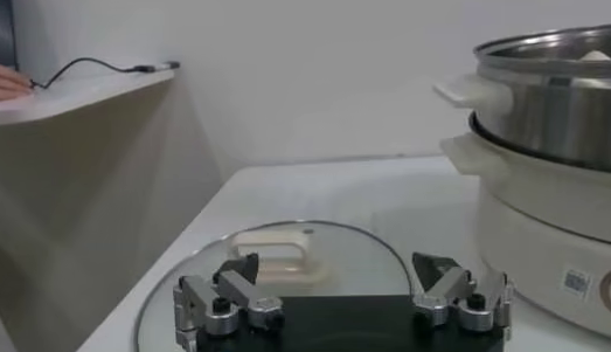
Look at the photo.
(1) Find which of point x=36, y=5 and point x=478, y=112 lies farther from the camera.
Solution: point x=36, y=5
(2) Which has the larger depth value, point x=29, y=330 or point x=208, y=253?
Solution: point x=29, y=330
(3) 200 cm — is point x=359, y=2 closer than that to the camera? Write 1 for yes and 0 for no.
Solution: 1
